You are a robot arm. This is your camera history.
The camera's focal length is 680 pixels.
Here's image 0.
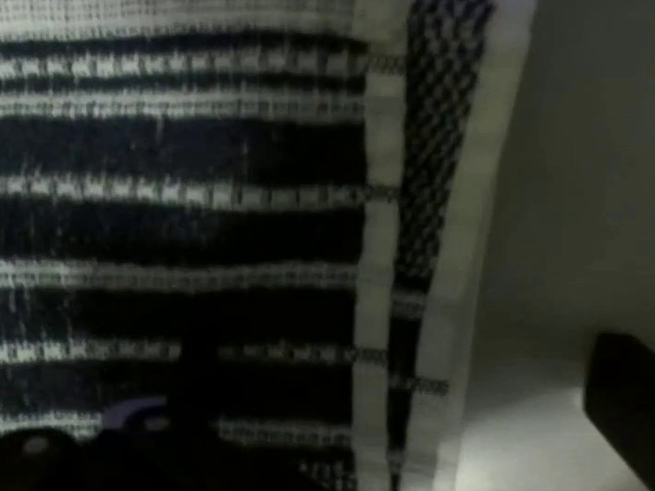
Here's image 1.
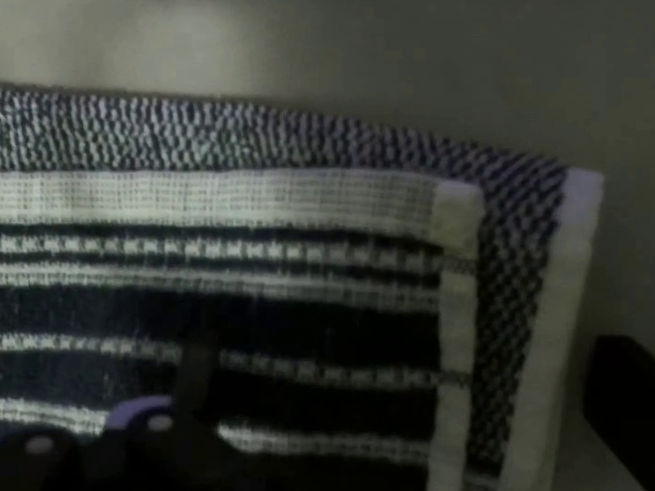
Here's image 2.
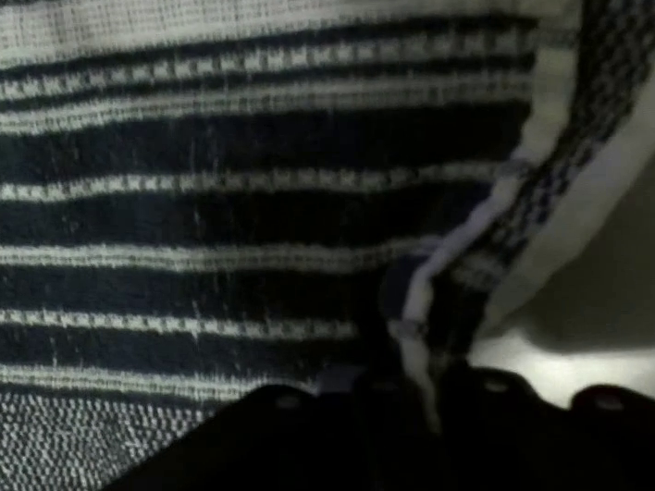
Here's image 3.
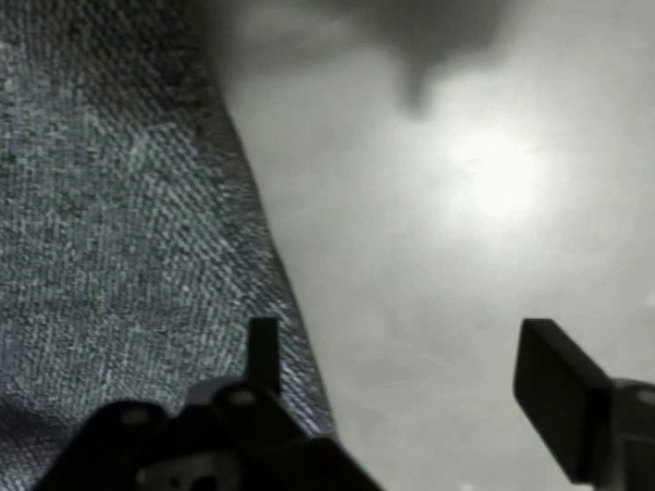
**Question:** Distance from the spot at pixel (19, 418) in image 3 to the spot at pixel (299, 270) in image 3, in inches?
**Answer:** 5.9 inches

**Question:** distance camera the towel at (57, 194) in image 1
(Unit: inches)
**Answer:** 7.0 inches

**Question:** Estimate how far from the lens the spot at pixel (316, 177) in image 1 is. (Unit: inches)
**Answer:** 6.2 inches

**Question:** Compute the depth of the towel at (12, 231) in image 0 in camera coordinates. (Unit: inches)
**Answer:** 6.0 inches

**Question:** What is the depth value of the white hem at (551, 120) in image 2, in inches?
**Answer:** 5.6 inches

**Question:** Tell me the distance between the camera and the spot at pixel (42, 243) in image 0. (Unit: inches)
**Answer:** 6.0 inches

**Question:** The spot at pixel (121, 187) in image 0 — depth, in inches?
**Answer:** 5.8 inches

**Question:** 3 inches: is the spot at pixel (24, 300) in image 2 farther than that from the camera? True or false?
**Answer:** True

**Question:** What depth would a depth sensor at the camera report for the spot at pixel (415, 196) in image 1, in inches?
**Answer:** 5.8 inches

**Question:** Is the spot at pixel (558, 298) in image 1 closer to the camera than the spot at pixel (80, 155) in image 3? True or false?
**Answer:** True

